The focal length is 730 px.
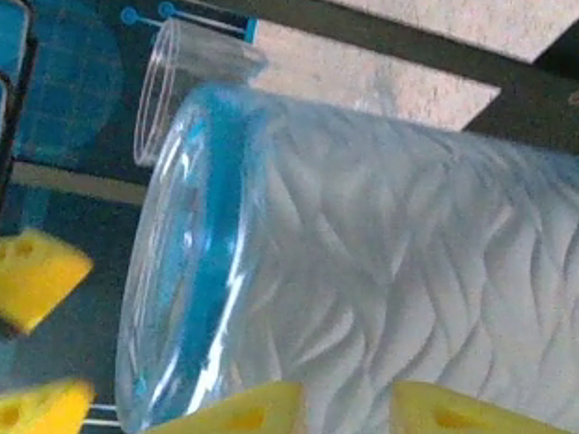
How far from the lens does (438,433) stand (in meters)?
0.076

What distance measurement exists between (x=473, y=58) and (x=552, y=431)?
6.57 inches

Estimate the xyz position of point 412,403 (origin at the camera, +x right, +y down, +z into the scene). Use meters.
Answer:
(0.014, 0.021, 0.084)

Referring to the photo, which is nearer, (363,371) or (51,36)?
(363,371)

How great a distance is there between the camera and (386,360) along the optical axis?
12.2 cm

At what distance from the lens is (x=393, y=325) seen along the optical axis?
0.122m

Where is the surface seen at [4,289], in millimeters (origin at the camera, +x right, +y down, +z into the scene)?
(-143, 36, 380)

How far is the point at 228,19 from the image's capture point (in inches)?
33.65

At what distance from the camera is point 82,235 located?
2.755 ft

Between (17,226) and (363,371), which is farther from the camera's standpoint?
(17,226)

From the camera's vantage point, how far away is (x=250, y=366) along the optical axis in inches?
4.65

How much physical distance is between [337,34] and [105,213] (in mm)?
665

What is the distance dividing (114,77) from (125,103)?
1.25 inches

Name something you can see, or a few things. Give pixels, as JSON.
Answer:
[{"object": "frosted blue ribbed tumbler", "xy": [520, 289]}]

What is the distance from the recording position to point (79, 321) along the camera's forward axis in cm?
85.5

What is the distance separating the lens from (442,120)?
378 millimetres

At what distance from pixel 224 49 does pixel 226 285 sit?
0.295 metres
